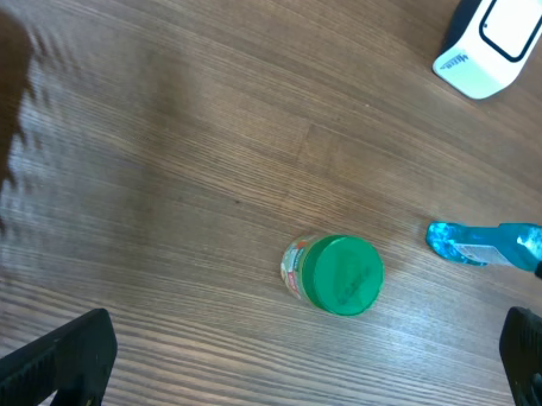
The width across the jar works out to 6 centimeters.
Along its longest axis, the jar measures 9 centimeters.
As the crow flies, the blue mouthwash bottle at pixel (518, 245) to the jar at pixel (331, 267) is 17 centimeters.
